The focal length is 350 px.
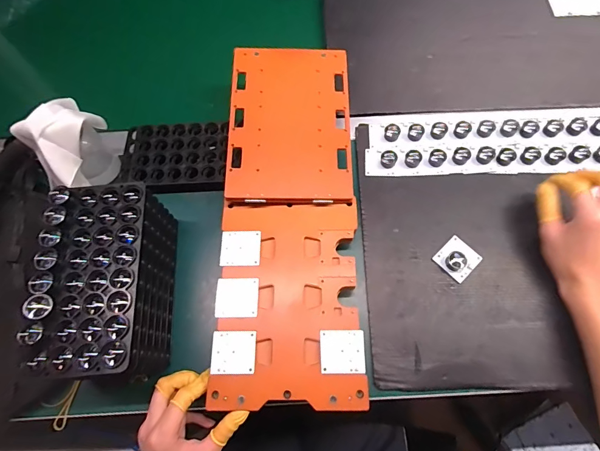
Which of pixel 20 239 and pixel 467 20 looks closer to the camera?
pixel 20 239

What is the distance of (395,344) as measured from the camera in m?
0.416

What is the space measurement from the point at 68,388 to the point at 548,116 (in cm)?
71.9

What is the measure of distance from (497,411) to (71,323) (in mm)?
938

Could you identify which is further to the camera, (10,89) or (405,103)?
(10,89)

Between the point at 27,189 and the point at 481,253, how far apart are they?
2.008 feet

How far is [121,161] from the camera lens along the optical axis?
0.514 meters

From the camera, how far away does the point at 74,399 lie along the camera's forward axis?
1.344 feet

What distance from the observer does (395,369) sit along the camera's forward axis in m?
0.405

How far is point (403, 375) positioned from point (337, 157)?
27.3 cm

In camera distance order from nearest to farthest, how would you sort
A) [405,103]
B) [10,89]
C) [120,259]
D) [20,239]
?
[120,259]
[20,239]
[405,103]
[10,89]

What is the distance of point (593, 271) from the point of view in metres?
0.384

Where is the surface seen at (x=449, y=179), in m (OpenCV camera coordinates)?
(0.209, -0.065, 0.491)

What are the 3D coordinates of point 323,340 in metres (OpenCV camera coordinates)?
(0.026, 0.126, 0.390)

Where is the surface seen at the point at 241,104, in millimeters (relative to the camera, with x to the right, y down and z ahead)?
(-79, -162, 477)

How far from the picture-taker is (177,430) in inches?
14.11

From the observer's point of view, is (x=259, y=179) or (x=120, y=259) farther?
(x=259, y=179)

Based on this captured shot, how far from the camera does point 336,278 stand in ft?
1.369

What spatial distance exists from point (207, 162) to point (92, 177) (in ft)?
0.513

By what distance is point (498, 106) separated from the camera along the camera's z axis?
0.526 metres

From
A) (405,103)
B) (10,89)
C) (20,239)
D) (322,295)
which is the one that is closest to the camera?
(322,295)

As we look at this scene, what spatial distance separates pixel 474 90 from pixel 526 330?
0.352 metres

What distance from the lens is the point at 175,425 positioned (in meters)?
0.359
